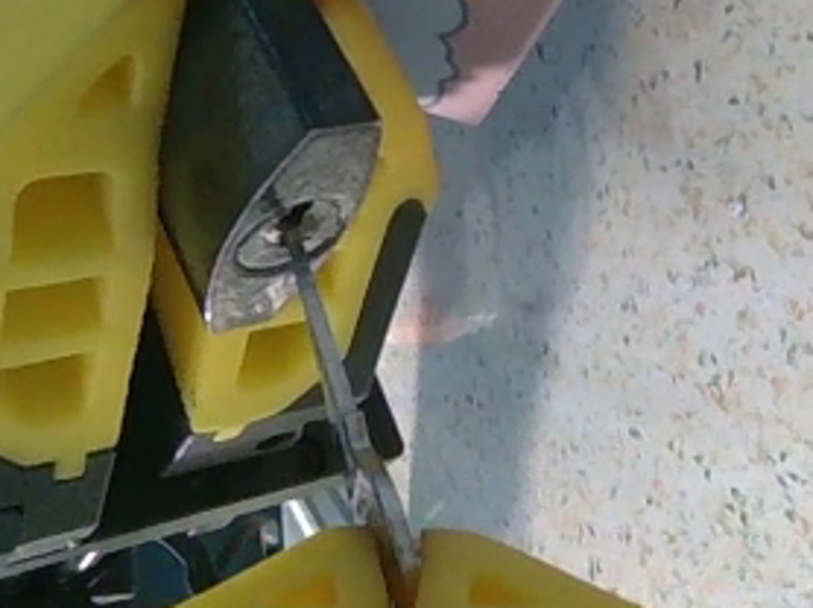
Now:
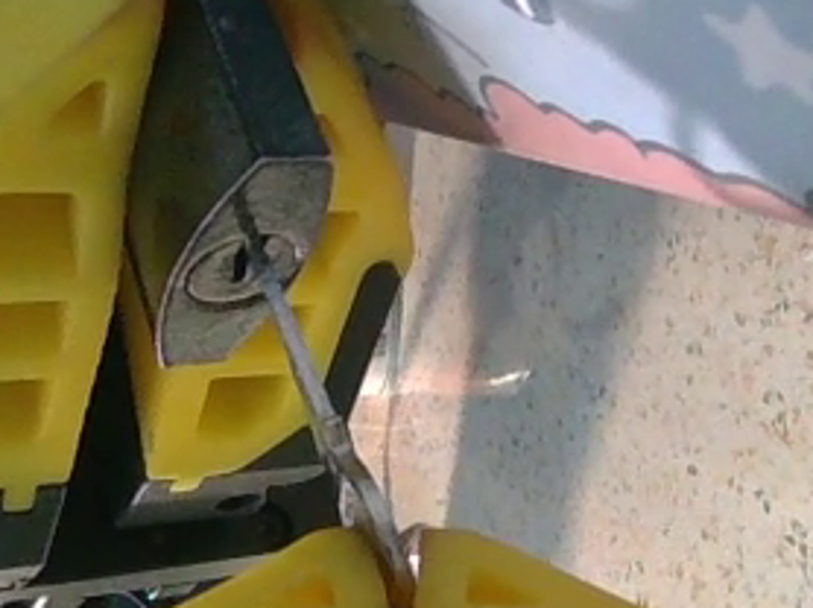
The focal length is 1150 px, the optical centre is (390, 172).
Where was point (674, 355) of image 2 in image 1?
[610, 312]
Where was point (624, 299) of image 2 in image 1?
[561, 254]
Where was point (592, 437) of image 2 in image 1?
[539, 395]
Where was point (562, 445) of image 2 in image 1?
[512, 403]
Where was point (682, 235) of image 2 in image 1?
[611, 187]
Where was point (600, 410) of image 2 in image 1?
[545, 369]
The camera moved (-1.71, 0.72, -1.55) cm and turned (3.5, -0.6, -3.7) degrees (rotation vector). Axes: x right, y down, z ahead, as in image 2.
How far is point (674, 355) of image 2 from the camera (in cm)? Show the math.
In image 1: (610, 312)
Lens distortion: small
With the camera's turn undone = (610, 312) rotated by (-3.5, 0.6, 3.7) degrees = (613, 399)
Shift in x = 613 - 674 = -61 px
Pixels from centre = 613 - 390 = 223 px
Depth = (focal length × move right - pixels from centre × move ahead) / shift = (1150 × (-1.71) - 223 × (-1.55)) / (-61) = (-1966.5 - (-345.65)) / (-61) = -1620.85 / (-61) = 26.6 cm
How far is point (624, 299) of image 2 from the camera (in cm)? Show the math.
In image 1: (561, 254)
Lens distortion: small
With the camera's turn undone = (561, 254) rotated by (-3.5, 0.6, 3.7) degrees = (567, 337)
Shift in x = 567 - 624 = -57 px
Pixels from centre = 567 - 390 = 177 px
Depth = (focal length × move right - pixels from centre × move ahead) / shift = (1150 × (-1.71) - 177 × (-1.55)) / (-57) = (-1966.5 - (-274.35)) / (-57) = -1692.15 / (-57) = 29.7 cm
